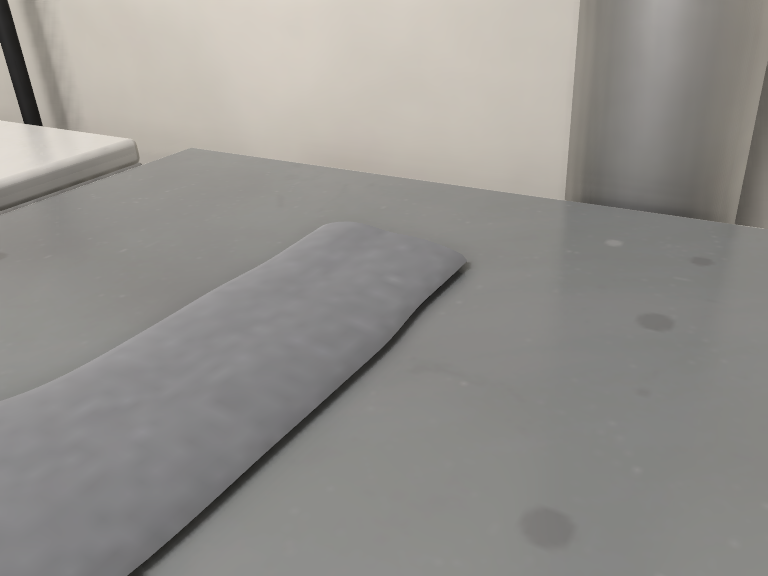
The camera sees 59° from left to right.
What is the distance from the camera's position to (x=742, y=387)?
0.719 feet

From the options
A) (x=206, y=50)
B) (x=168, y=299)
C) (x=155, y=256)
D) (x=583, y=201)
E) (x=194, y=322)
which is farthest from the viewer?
(x=206, y=50)

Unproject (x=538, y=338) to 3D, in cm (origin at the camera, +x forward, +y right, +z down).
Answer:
(25.1, 5.7, 1.9)

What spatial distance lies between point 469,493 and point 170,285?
181mm

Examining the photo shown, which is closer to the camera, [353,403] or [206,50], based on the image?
[353,403]

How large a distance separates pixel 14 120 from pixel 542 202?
2.426 feet

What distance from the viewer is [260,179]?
0.439m

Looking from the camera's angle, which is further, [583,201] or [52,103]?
[52,103]

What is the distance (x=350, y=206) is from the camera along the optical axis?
1.267ft

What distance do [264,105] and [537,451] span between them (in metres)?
0.502

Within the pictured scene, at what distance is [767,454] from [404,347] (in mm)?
120

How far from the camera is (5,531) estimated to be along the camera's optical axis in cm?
16.7

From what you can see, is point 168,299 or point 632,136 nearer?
point 168,299

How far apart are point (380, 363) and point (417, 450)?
4.8 cm

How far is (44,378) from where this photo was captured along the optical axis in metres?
0.244

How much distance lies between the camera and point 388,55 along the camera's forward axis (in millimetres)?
535

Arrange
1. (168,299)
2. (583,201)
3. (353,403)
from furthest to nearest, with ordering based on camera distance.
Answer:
1. (583,201)
2. (168,299)
3. (353,403)

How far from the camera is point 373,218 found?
1.206ft

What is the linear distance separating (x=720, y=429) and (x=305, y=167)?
0.323m

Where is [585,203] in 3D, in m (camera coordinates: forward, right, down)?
(0.373, 0.111, -0.047)

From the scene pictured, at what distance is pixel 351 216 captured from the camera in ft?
1.221

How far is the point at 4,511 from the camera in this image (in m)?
0.173

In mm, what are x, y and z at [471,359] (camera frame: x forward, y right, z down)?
(241, 31, 26)
